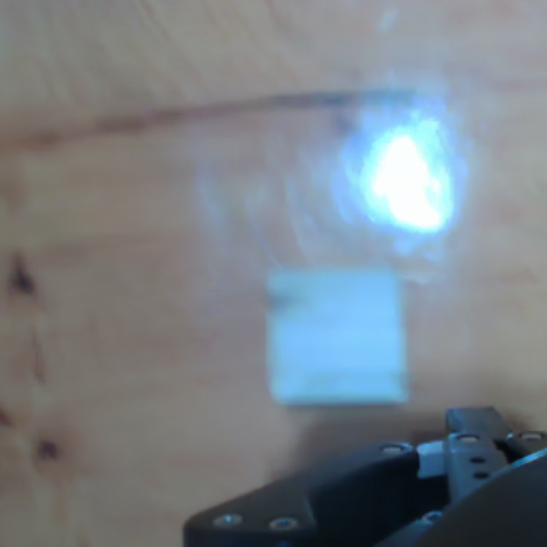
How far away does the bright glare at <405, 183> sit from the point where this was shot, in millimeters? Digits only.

328

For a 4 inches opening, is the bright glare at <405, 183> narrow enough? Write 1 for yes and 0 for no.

1

